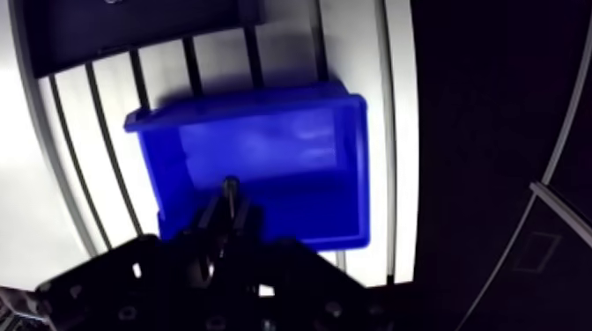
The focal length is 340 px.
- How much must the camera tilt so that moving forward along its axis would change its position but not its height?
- 67 degrees
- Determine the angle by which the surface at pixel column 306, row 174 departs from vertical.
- 87 degrees
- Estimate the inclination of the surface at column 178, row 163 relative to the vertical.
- 28 degrees
